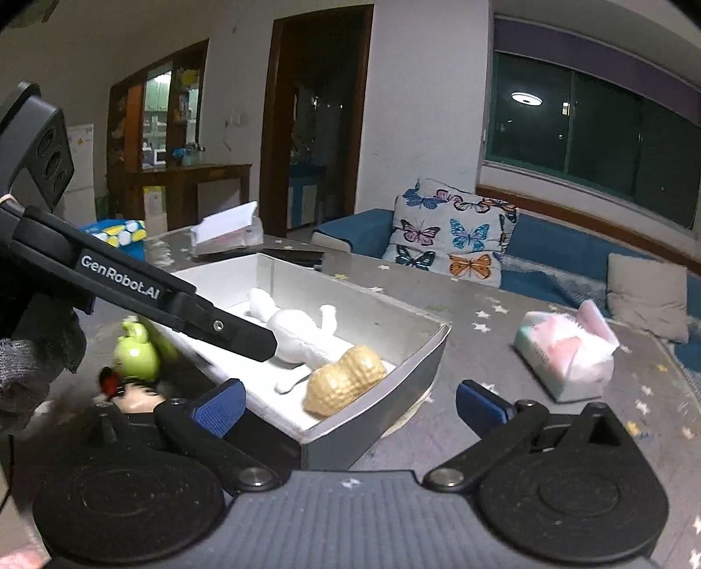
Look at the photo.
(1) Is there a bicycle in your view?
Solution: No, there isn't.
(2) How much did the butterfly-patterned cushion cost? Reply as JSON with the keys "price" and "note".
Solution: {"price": null, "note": "I can't tell the cushion's price from the photo."}
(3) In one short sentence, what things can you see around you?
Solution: I see an open box with a white plush toy and a peanut-shaped object, a green toy, packs of tissues, a blue sofa with cushions, a window and a doorway.
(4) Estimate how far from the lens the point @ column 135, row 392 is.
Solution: The depth is 0.6 feet.
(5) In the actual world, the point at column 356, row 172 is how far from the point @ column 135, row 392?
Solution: Approximately 7.3 feet.
